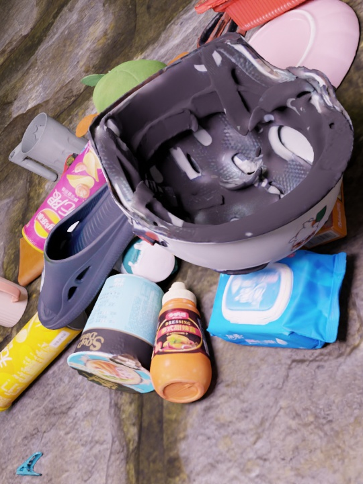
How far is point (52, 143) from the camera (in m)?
1.108
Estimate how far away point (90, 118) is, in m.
0.943
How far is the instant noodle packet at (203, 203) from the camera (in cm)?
77.1
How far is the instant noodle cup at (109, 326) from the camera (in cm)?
75.7
